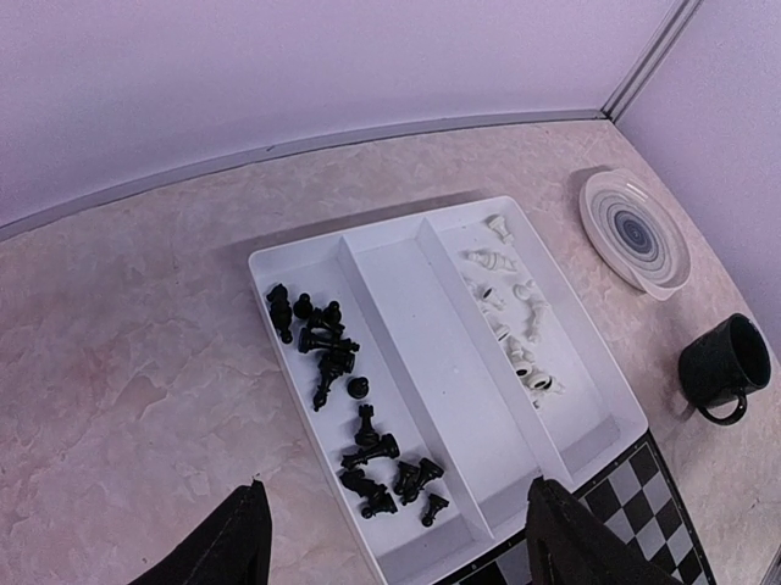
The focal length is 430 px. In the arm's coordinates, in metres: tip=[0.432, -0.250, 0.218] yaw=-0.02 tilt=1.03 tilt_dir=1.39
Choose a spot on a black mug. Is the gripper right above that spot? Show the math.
Black mug: pixel (725, 365)
Going straight down, the gripper lands at: (320, 522)
Offset right in the image ≈ 0.388 m
Offset up in the image ≈ 0.108 m
Image right, in the arm's axes = (cos(yaw), sin(yaw)) = (cos(-0.02), sin(-0.02)) = (1.000, -0.020)
Image up, in the arm's axes = (-sin(yaw), cos(yaw)) = (0.020, 1.000)
Move = offset right × image right + offset up × image up = 0.388 × (1.000, -0.020) + 0.108 × (0.020, 1.000) = (0.390, 0.100) m
New position = tip + move = (0.432, -0.250) + (0.390, 0.100) = (0.822, -0.150) m
Length of the move = √(0.390² + 0.100²) = 0.403 m
Lined up (within 0.02 m)? 0.403 ≥ 0.02, so no
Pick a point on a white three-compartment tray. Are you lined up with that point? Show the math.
White three-compartment tray: pixel (448, 395)
Going straight down, the gripper lands at: (320, 522)
Offset right in the image ≈ 0.098 m
Offset up in the image ≈ 0.100 m
Image right, in the arm's axes = (cos(yaw), sin(yaw)) = (cos(-0.02), sin(-0.02)) = (1.000, -0.020)
Image up, in the arm's axes = (-sin(yaw), cos(yaw)) = (0.020, 1.000)
Move = offset right × image right + offset up × image up = 0.098 × (1.000, -0.020) + 0.100 × (0.020, 1.000) = (0.100, 0.098) m
New position = tip + move = (0.432, -0.250) + (0.100, 0.098) = (0.532, -0.152) m
Length of the move = √(0.100² + 0.098²) = 0.140 m
Lined up (within 0.02 m)? 0.140 ≥ 0.02, so no
